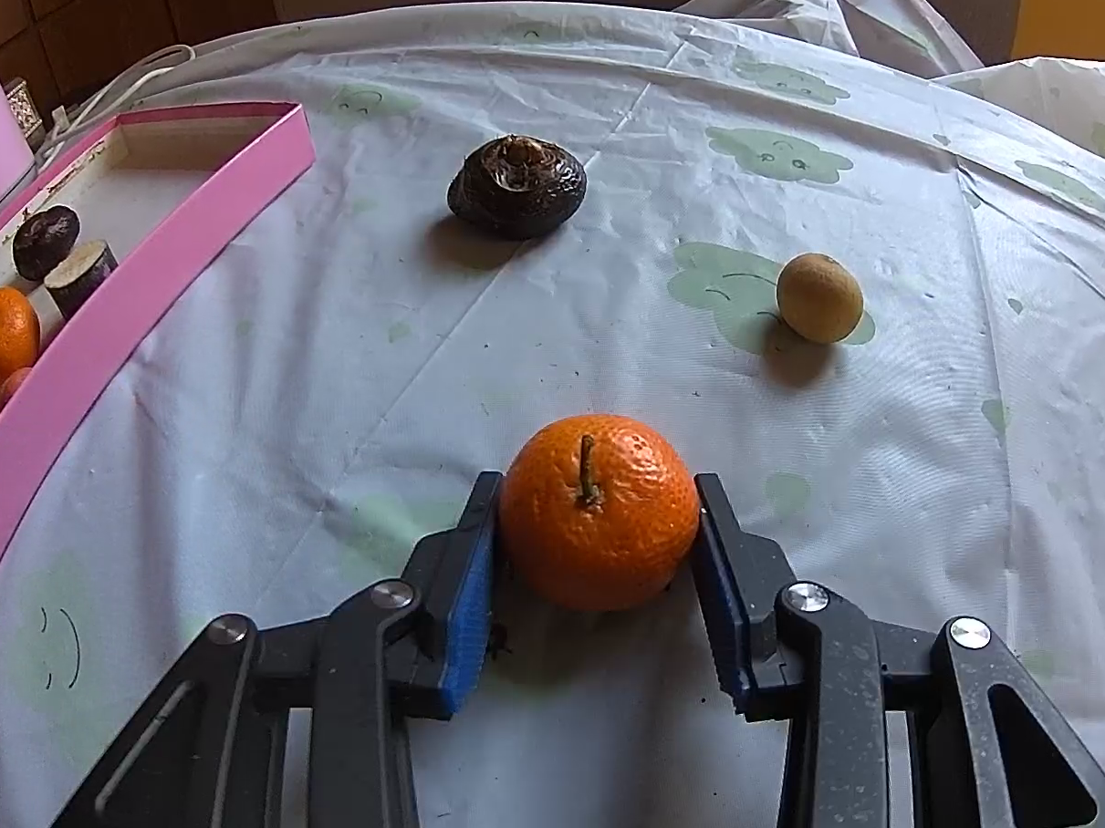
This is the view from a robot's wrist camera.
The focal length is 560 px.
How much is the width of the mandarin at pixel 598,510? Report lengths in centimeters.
4 cm, roughly.
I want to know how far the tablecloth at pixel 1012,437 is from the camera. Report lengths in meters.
Roughly 0.13 m from the viewpoint.
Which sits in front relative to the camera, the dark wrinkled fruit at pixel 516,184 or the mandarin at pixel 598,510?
Going with the mandarin.
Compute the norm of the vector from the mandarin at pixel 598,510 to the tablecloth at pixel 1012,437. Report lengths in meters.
~0.13 m
